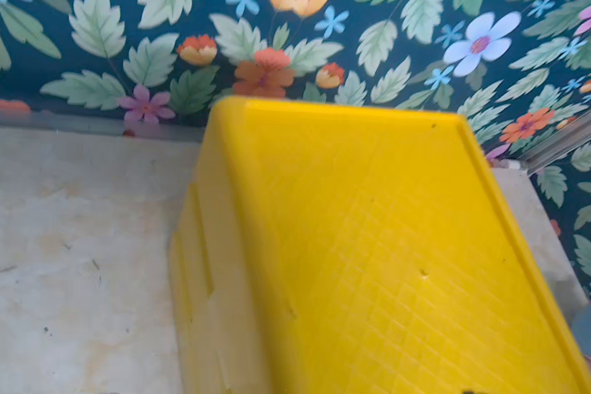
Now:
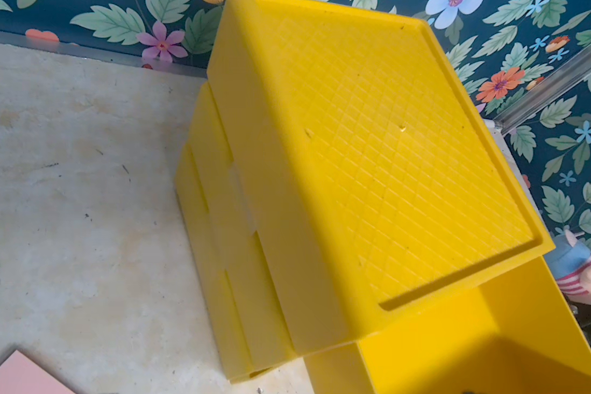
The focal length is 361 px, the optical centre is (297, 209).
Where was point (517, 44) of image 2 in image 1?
[547, 86]
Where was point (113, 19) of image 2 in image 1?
[88, 85]
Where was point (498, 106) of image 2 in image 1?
[523, 145]
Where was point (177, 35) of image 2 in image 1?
[162, 97]
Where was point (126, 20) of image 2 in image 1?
[102, 85]
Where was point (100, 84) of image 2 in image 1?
[72, 161]
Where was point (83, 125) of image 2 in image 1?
[48, 214]
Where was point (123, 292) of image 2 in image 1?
out of view
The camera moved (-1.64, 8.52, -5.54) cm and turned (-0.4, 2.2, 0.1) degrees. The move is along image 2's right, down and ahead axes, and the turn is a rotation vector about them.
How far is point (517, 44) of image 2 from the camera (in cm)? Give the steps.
Match in image 1: (547, 86)
Lens distortion: small, but non-square pixels can throw off triangulation
Estimated depth ≈ 61.9 cm
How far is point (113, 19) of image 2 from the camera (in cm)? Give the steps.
Match in image 1: (88, 85)
Lens distortion: small, but non-square pixels can throw off triangulation
Estimated depth ≈ 41.8 cm
